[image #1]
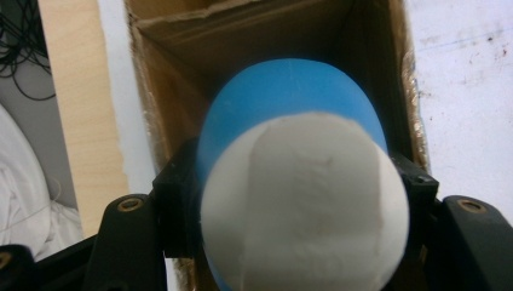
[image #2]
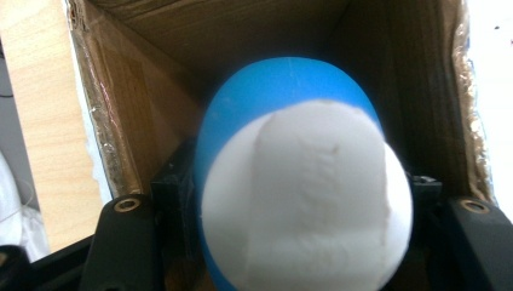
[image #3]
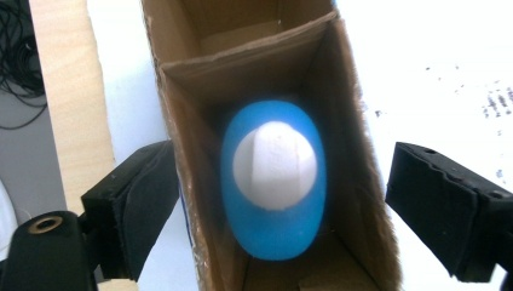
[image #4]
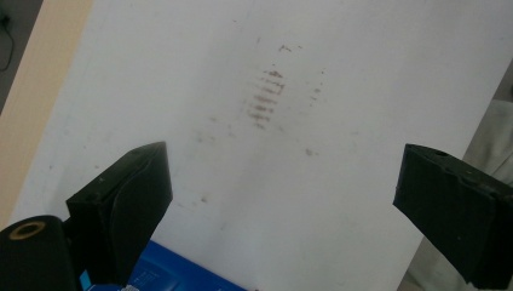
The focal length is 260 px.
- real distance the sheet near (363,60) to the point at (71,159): 40.2cm
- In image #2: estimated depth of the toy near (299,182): 6.2cm
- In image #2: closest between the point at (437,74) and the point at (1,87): the point at (437,74)
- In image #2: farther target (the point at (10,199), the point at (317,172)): the point at (10,199)
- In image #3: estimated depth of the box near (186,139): 15.0cm
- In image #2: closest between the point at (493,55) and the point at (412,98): the point at (412,98)
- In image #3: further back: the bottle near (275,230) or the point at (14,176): the point at (14,176)
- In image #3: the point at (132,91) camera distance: 31.6cm
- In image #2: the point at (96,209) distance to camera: 26.7cm
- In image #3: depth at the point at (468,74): 28.9cm
